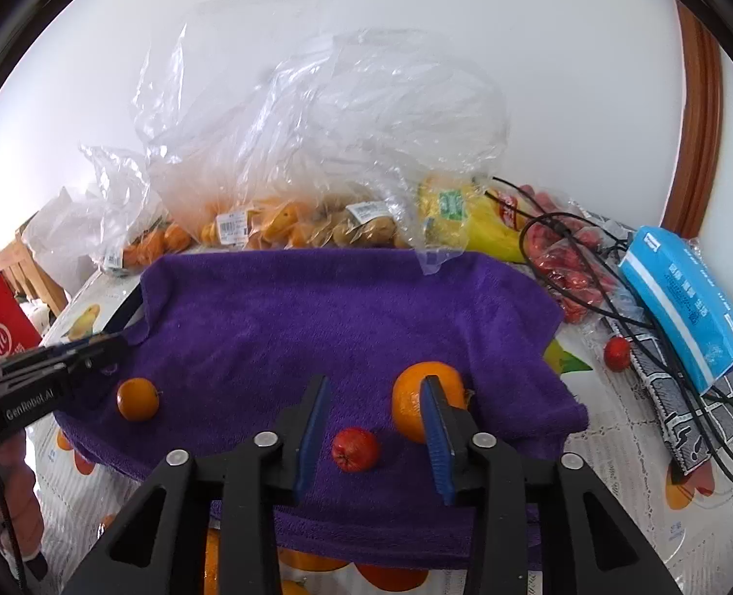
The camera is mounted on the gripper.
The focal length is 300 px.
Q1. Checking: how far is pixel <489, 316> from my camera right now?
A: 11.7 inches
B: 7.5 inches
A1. B

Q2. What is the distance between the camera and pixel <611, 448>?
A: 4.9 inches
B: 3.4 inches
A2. A

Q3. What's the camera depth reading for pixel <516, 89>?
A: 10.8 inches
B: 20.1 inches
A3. A

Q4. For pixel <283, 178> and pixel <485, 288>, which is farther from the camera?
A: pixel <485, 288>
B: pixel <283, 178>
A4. B

